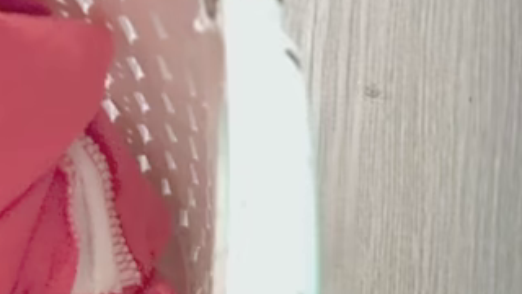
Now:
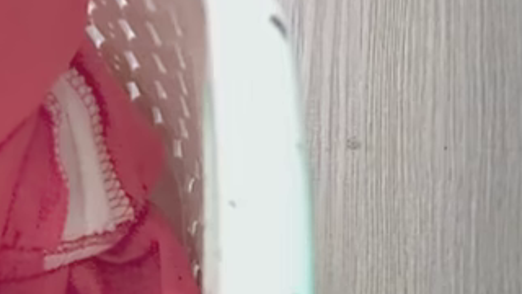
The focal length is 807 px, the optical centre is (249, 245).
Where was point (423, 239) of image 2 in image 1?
[442, 196]
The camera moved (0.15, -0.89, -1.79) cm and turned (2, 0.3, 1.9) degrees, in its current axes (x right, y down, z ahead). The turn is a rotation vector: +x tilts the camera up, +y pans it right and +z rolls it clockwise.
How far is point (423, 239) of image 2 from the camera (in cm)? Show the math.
In image 1: (442, 196)
Lens distortion: small
Corrected for the turn = (442, 196) rotated by (-2, -0.3, -1.9) degrees = (436, 218)
Parallax in y = 218 - 239 = -21 px
Pixels from centre = 218 - 245 = -27 px
Depth = (focal length · move down - pixels from centre · move ahead) / parallax = (807 · (-0.89) - (-27) · (-1.79)) / (-21) = (-718.23 - 48.33) / (-21) = -766.56 / (-21) = 36.5 cm
